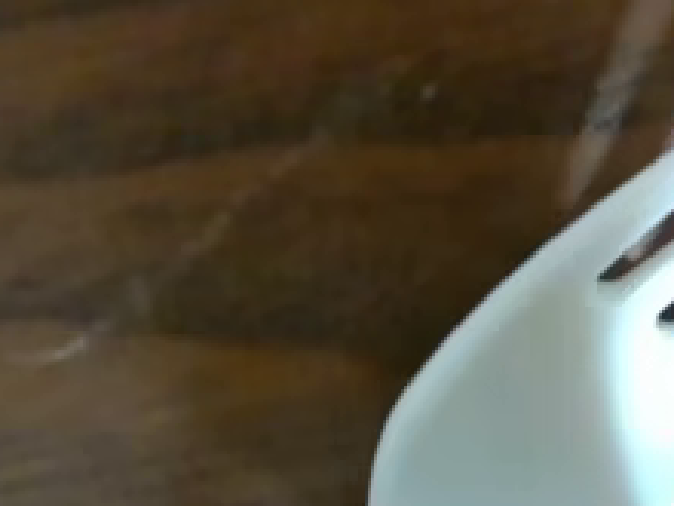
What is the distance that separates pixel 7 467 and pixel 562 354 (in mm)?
49

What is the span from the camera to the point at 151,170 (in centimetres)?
7.5

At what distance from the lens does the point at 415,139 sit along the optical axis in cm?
7.4

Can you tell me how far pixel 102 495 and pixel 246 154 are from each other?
3.5 cm

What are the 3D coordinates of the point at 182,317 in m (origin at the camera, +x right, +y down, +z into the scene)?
(-0.012, 0.005, 0.081)

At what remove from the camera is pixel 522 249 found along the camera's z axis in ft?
0.25

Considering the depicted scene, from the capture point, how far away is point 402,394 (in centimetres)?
8.3

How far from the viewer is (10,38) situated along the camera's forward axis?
0.236 ft

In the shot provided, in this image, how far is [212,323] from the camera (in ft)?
0.27

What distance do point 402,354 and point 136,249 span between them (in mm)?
23

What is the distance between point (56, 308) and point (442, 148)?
0.03m

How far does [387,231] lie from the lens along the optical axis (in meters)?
0.08

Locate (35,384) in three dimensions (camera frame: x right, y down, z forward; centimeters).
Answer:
(-2.5, 1.1, 8.4)

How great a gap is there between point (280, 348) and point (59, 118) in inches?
0.97

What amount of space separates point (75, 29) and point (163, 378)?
2.9 centimetres

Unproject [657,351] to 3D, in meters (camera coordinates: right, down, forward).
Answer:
(0.026, 0.008, 0.080)

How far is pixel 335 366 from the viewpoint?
0.08 m

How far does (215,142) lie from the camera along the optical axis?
2.93 inches
